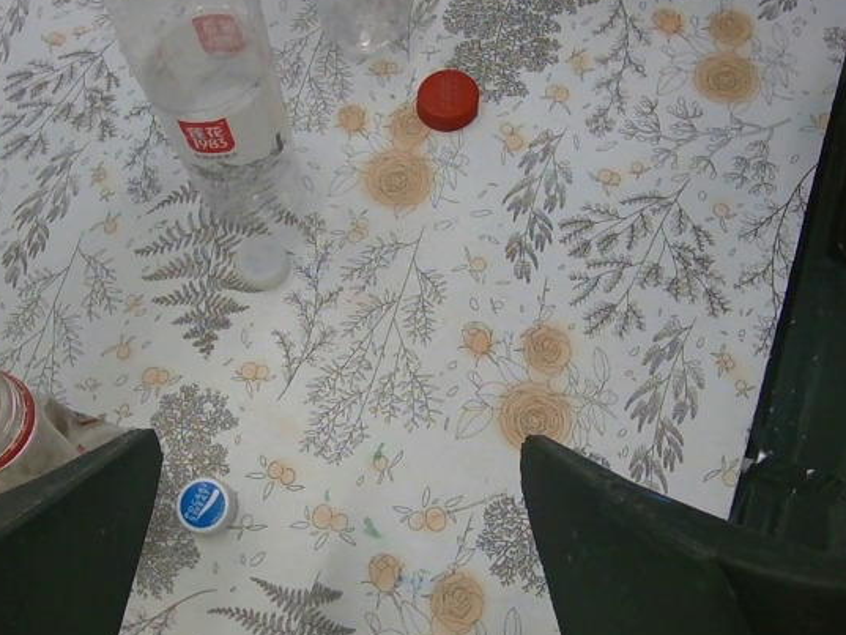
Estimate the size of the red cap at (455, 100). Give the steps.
True size ≈ 3.8 cm
Edge pixels: (418, 100), (478, 100)
Apparent size = 478 - 418 = 60 px
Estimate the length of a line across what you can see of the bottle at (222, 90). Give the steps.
True size ≈ 6.1 cm
Edge pixels: (155, 110), (276, 76)
Apparent size = sqrt((276 - 155)^2 + (110 - 76)^2) = 126 px
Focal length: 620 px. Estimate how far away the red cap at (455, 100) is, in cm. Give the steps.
Distance = focal length * true size / apparent size = 620 * 3.8 / 60 = 39.3 cm
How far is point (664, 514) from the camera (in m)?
0.094
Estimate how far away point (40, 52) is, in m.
0.451
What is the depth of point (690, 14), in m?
0.409
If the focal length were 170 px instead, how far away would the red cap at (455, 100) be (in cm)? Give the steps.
Distance = focal length * true size / apparent size = 170 * 3.8 / 60 = 10.8 cm
